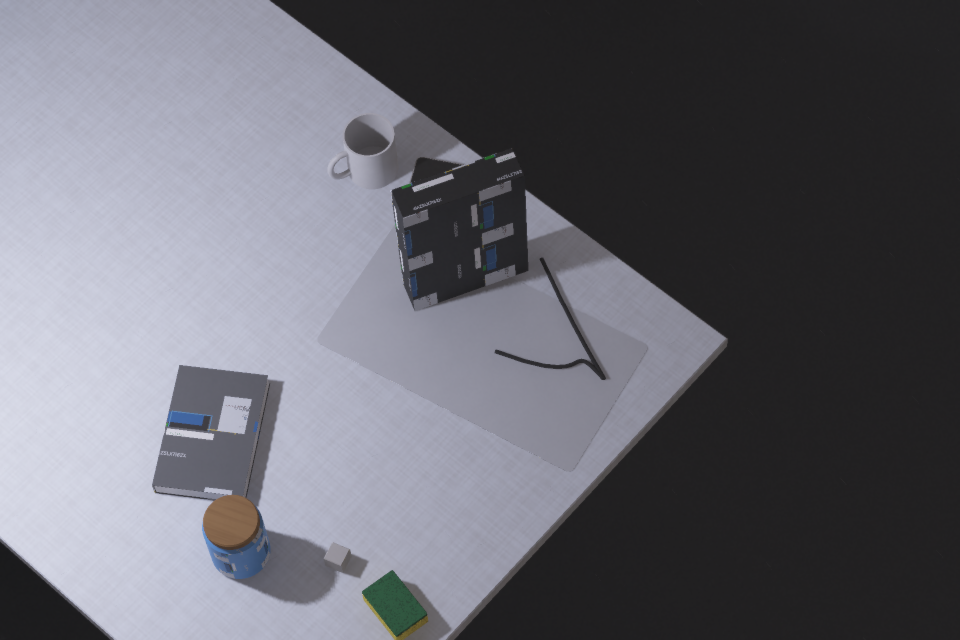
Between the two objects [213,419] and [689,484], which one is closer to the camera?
[213,419]

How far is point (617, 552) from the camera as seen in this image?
444.3cm

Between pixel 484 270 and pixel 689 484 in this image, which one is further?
pixel 689 484

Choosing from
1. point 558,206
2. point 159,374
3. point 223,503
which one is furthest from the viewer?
point 558,206

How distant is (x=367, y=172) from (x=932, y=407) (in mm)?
1333

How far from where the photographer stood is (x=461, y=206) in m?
3.521

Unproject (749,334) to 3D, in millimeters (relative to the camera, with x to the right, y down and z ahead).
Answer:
(516, 28, 4640)

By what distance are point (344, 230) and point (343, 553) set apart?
0.559 meters

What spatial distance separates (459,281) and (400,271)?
0.113 metres

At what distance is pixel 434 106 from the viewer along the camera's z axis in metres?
4.905

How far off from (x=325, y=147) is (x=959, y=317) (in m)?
1.414

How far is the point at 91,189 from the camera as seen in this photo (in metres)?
3.866

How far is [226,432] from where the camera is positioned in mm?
3627

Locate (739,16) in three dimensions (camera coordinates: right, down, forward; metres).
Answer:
(0.533, -0.623, 4.980)

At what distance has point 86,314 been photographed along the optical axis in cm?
376.1

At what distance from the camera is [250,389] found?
12.003 ft

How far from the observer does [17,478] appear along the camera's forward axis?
363.6 centimetres

